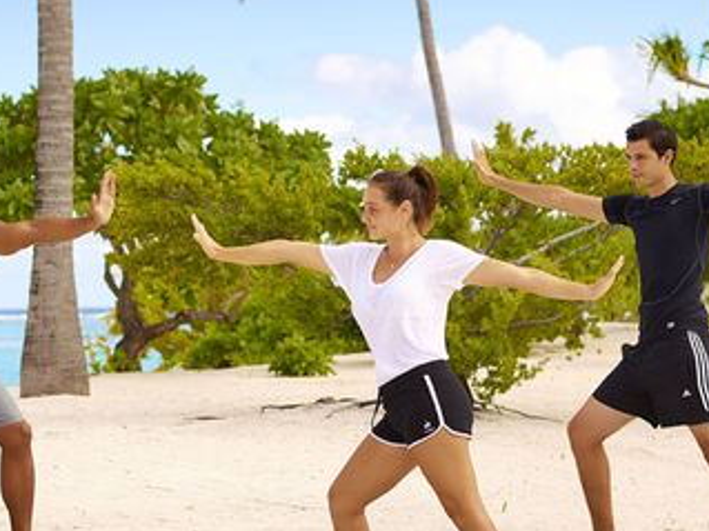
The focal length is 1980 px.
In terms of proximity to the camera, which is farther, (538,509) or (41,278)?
(41,278)

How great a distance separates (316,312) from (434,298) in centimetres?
1115

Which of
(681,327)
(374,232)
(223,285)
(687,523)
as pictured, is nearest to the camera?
(374,232)

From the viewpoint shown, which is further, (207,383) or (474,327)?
(207,383)

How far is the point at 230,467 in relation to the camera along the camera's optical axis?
45.1 ft

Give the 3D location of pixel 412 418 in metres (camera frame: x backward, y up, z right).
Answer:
(-6.89, -0.53, 0.20)

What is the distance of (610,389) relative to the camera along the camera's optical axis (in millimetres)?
8865

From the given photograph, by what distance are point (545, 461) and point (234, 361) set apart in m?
11.4

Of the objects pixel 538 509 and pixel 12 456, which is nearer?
pixel 12 456

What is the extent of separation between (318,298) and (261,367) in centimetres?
667

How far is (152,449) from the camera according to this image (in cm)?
1456

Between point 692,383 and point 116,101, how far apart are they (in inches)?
806

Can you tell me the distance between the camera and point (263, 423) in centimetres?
1636

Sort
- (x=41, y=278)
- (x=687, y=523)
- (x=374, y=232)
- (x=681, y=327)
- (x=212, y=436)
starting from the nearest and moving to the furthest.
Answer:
(x=374, y=232), (x=681, y=327), (x=687, y=523), (x=212, y=436), (x=41, y=278)

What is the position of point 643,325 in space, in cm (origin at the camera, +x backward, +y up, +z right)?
(-872, -26, 125)

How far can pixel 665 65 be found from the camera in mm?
44739

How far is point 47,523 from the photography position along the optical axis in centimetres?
1125

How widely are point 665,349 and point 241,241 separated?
11114 millimetres

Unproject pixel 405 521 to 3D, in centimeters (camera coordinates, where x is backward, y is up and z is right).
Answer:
(-1117, -143, 28)

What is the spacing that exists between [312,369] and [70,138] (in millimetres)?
4135

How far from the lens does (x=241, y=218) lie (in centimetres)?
1947

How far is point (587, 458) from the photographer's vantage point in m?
8.93

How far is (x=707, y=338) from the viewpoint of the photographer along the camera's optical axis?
8714 millimetres
